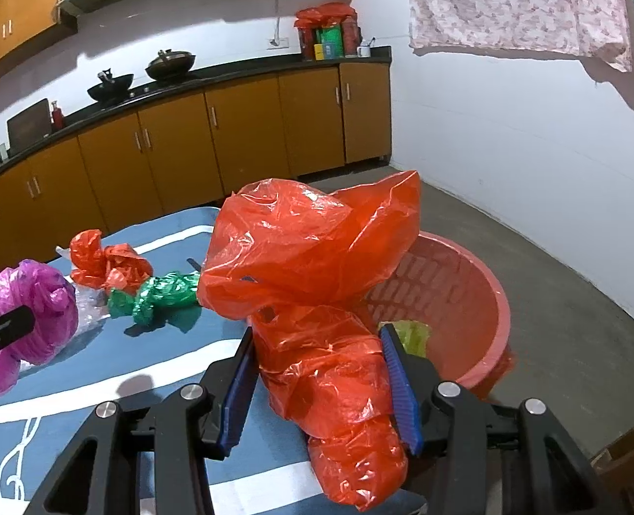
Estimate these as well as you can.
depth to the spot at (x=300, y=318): 0.101 m
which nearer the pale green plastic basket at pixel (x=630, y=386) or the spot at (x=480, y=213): Not in frame
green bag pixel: (x=161, y=297)
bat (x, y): Bat not visible
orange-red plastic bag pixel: (x=317, y=282)
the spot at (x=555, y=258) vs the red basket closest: The red basket
